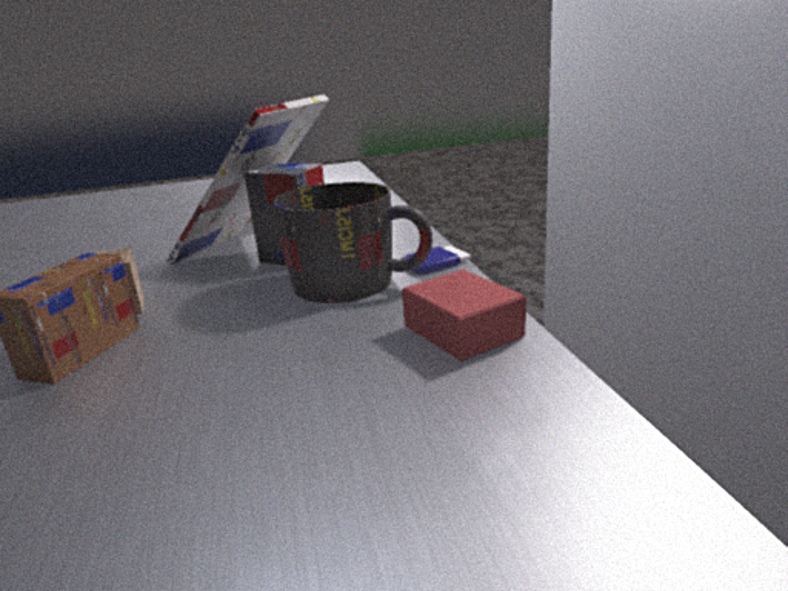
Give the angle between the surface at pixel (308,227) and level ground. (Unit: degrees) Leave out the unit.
89
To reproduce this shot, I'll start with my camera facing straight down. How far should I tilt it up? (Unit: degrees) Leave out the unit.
67
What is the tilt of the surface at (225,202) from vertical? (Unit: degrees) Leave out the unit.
44
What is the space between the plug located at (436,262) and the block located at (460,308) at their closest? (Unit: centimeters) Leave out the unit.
6.9
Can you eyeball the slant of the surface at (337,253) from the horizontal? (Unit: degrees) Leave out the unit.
87
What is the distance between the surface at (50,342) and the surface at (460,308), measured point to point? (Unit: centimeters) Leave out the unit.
24.3
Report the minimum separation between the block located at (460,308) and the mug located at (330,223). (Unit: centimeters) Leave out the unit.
4.1
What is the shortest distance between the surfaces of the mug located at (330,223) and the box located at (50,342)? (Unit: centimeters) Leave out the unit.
10.9
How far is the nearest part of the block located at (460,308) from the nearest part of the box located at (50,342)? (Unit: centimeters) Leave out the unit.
19.0
